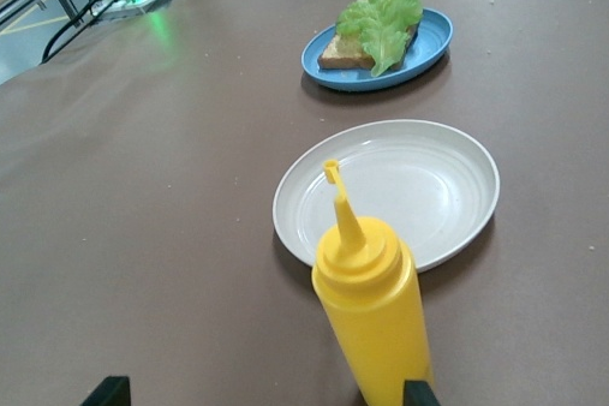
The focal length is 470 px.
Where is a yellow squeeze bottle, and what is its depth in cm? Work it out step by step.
Pixel: (364, 272)
Opposite edges: (324, 308), (415, 267)
Apparent span = √((415 − 324)² + (308 − 267)²) = 100 px
Physical span ≈ 4.5 cm
Distance from the camera = focal length × physical span ÷ apparent span = 470 × 4.5 ÷ 100 = 21.1 cm
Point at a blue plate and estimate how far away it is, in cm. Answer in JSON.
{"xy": [428, 47], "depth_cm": 59.6}
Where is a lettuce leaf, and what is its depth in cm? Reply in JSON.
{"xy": [377, 19], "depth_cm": 60.0}
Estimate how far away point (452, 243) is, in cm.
36.4
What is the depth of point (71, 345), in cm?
41.6
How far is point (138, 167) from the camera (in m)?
0.595
